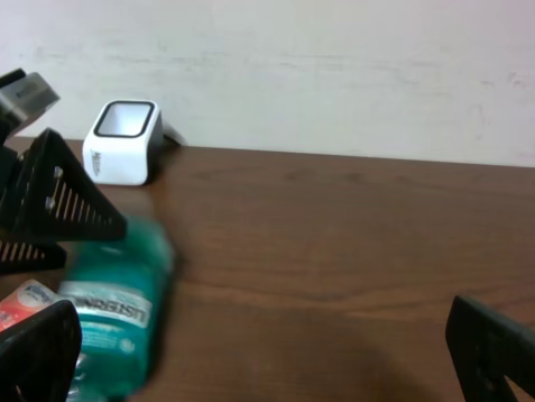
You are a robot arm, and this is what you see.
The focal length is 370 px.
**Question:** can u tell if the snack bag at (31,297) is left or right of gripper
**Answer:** Left

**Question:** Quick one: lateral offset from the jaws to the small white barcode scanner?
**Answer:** Left 7.0 in

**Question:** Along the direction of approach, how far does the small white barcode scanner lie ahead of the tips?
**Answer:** 15.5 in

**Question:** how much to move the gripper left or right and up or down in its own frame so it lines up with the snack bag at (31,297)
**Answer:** Left 6.9 in and down 4.5 in

